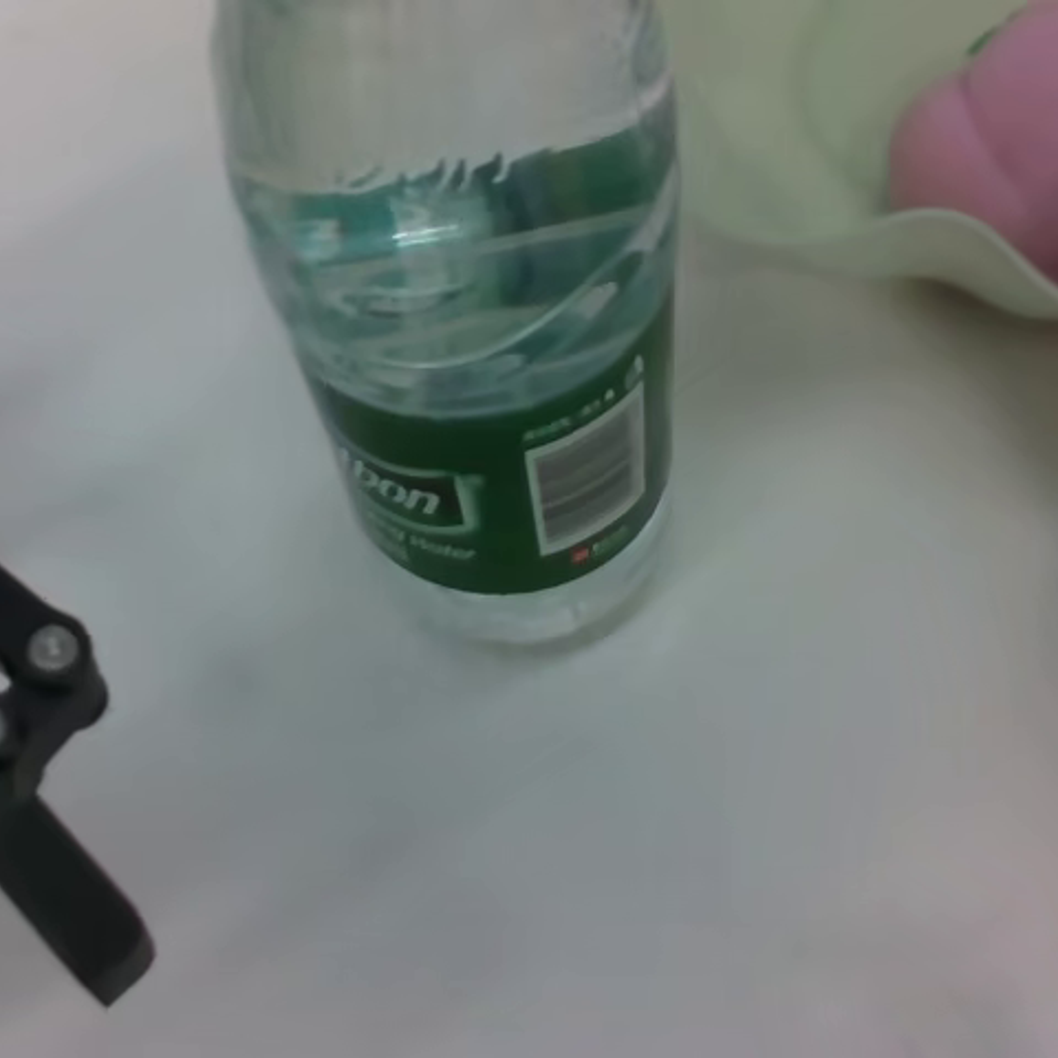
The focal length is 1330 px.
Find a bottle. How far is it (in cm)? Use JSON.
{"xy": [455, 166], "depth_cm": 15.9}
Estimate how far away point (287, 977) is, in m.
0.228
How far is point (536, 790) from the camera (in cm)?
24.0
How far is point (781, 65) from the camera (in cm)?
31.5
